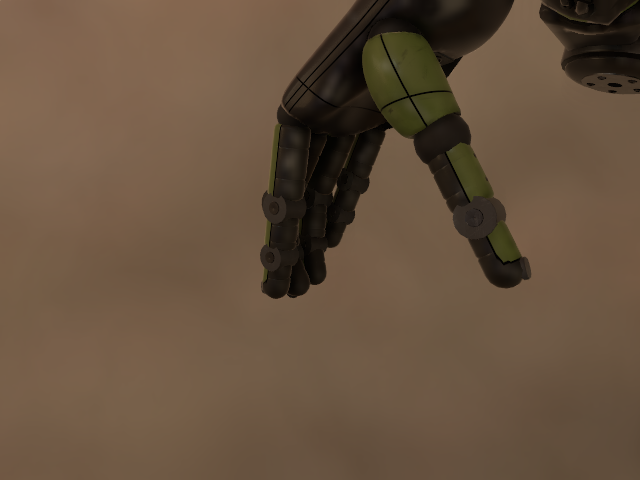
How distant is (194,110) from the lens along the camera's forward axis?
1.271 m

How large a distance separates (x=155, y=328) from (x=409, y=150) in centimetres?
78.2

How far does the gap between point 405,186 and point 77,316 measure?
2.868 feet

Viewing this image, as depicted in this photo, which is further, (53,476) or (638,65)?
(53,476)

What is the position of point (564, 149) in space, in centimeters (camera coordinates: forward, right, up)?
(136.8, 65.6, 24.3)

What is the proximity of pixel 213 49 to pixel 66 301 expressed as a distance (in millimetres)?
716

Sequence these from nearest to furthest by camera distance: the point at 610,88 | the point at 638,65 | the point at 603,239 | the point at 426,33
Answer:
the point at 426,33
the point at 638,65
the point at 610,88
the point at 603,239

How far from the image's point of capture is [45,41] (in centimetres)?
123.8

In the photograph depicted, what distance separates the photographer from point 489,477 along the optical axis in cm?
132.6

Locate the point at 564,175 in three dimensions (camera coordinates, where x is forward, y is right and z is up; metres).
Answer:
(1.366, 0.655, 0.173)

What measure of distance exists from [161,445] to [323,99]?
1.229 metres

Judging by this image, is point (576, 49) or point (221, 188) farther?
point (221, 188)

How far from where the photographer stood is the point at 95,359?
1.233 meters

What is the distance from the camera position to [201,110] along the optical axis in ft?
4.175

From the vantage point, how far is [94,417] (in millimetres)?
1230

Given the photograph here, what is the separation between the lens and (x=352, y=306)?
4.265 feet

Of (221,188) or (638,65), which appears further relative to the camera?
(221,188)

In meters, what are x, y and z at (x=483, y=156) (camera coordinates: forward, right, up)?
(1.344, 0.431, 0.220)

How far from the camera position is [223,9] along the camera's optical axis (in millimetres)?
1284

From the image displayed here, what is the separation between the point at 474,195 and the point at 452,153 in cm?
1.8

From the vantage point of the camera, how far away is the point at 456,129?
19.5 centimetres

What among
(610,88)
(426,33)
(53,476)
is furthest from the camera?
(53,476)

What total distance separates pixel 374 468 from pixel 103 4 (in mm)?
1341
